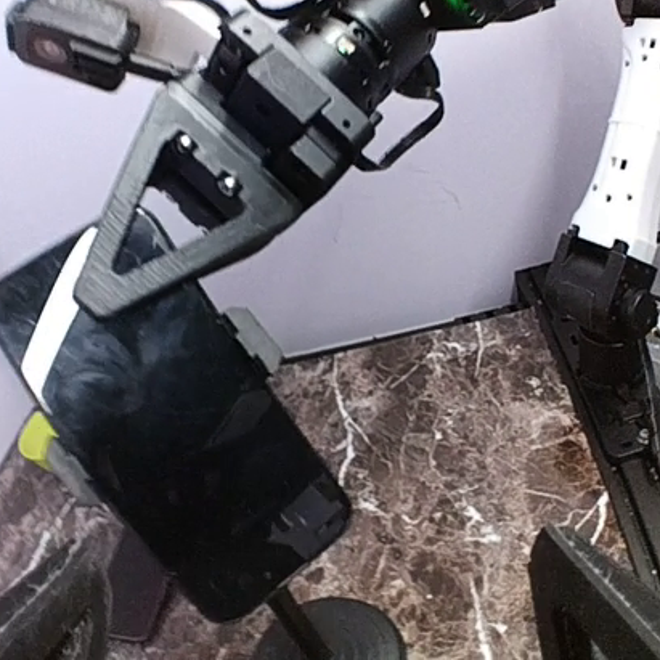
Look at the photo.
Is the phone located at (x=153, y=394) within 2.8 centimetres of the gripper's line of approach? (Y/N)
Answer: N
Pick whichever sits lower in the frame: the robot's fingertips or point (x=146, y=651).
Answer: In the frame, point (x=146, y=651) appears lower than the robot's fingertips.
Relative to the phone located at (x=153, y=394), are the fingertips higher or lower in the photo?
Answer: In the photo, the fingertips appear lower than the phone located at (x=153, y=394).
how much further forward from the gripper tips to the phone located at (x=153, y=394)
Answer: About 8.2 centimetres along the axis.
